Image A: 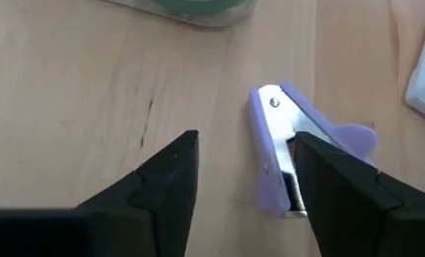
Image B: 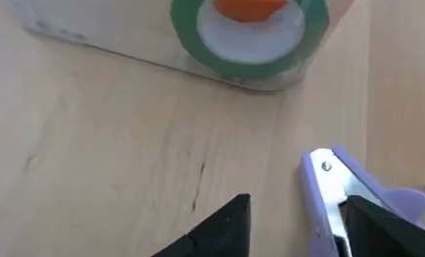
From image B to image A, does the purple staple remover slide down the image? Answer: no
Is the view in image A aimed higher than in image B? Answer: no
